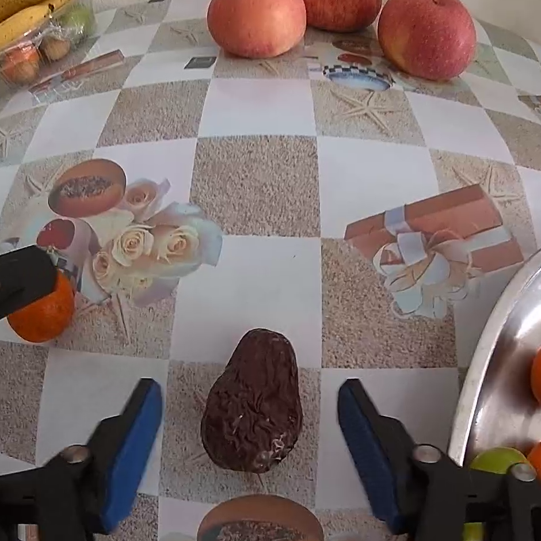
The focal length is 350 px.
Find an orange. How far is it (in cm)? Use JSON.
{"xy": [45, 318], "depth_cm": 14.0}
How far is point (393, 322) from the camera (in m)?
0.15
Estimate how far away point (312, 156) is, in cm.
17.7
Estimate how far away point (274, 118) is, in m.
0.19
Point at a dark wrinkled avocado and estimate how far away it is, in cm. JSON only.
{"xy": [252, 415], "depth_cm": 11.3}
